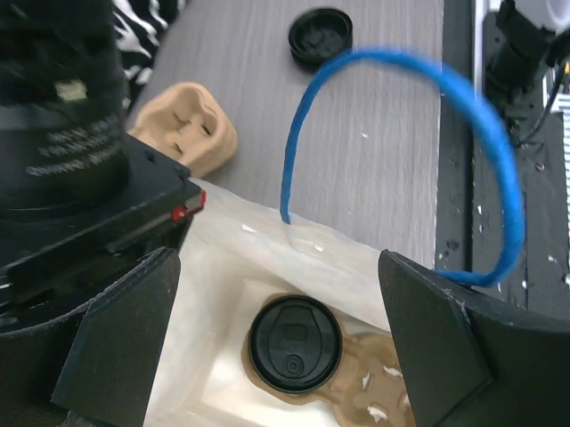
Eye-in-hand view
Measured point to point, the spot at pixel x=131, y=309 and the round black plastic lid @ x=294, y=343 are 24.0 cm apart.
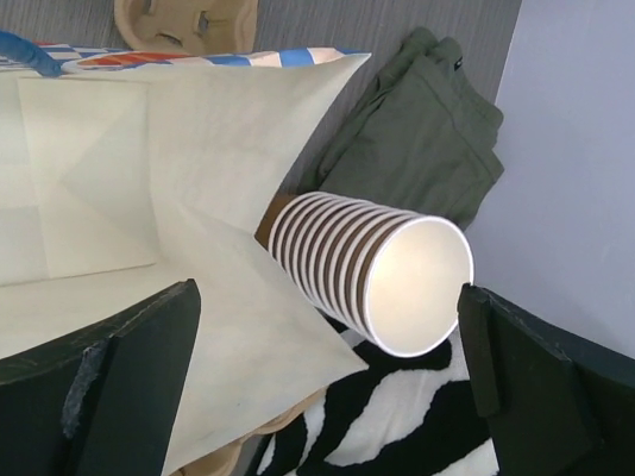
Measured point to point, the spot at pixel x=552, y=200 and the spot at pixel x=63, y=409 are 57.5 cm apart.
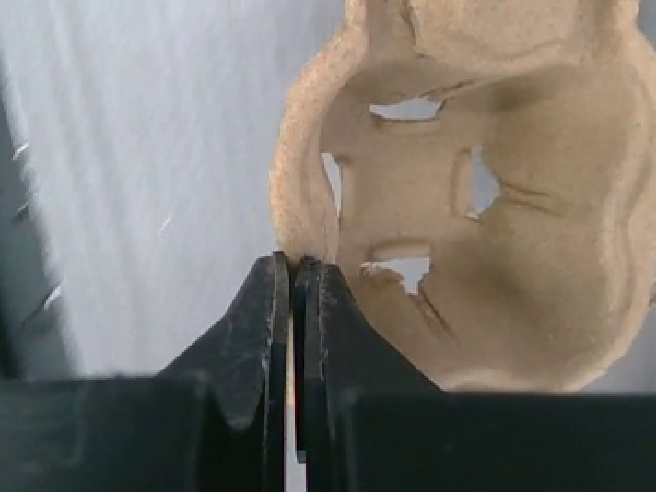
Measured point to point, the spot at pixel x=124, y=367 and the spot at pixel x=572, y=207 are 24.9 cm apart.
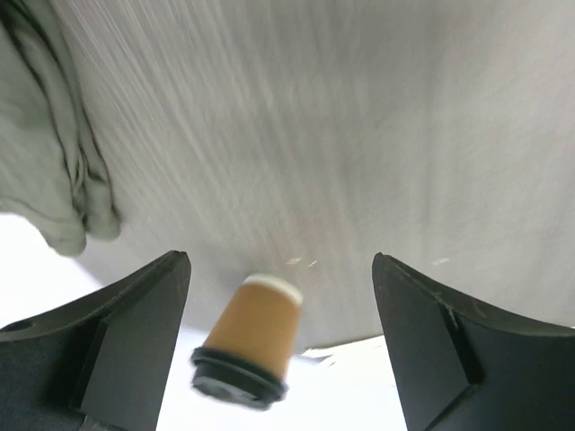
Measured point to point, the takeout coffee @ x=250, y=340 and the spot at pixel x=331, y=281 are 8.6 cm apart.
